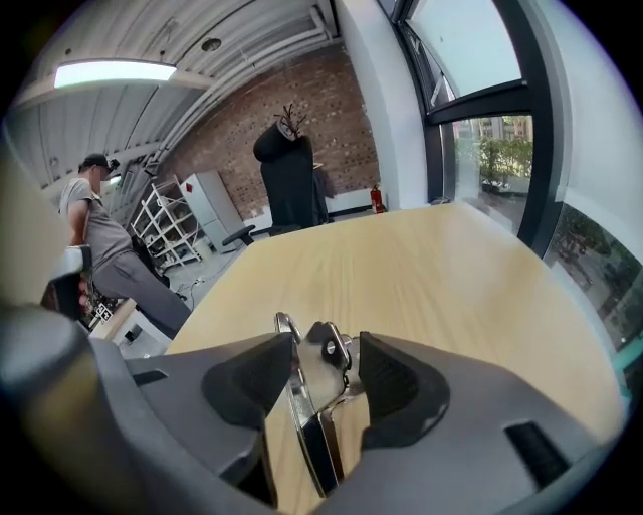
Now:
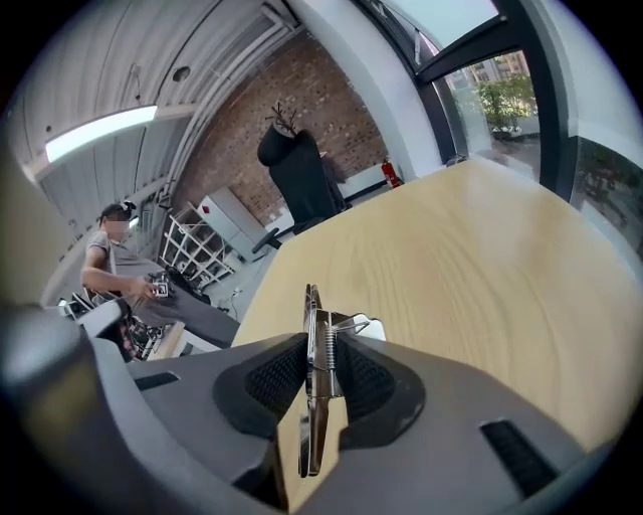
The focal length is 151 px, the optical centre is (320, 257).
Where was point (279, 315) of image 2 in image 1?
[229, 316]
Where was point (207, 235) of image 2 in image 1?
[183, 215]
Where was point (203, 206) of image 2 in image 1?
[187, 184]
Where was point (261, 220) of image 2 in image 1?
[242, 214]
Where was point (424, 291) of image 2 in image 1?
[379, 323]
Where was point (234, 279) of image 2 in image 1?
[199, 267]
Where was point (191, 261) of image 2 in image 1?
[160, 237]
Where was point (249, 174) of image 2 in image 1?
[242, 164]
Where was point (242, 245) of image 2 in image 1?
[215, 234]
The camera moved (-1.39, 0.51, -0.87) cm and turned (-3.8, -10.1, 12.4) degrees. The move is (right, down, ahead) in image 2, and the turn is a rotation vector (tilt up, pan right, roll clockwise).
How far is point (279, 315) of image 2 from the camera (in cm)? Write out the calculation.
Match in image 1: (229, 316)
Lens distortion: too large to triangulate
Depth by eye ≈ 25.0 cm
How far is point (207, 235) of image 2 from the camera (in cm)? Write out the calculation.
Match in image 1: (183, 215)
Lens distortion: too large to triangulate
Depth by eye ≈ 327.4 cm
